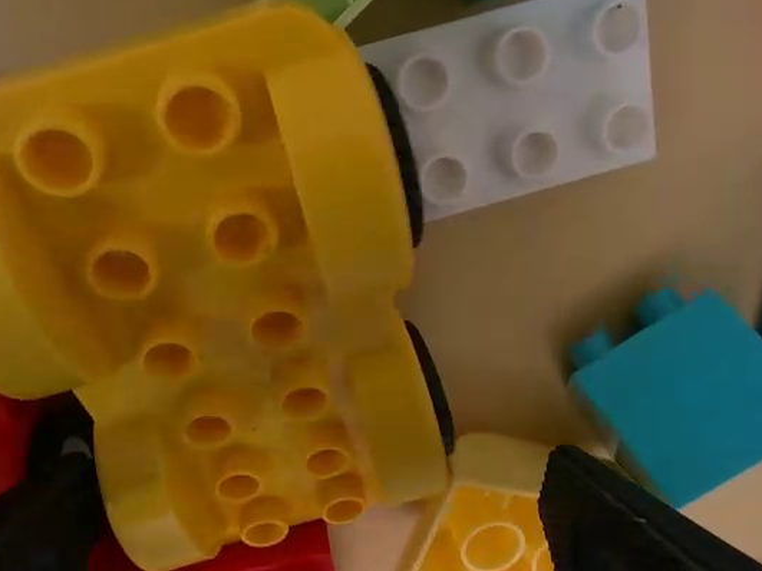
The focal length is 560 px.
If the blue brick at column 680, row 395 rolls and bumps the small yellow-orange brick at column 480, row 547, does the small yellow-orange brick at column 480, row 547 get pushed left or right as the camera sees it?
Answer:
left
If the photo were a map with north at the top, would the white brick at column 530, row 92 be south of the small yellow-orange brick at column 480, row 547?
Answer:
no
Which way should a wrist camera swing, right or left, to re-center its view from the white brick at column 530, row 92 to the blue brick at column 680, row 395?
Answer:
right
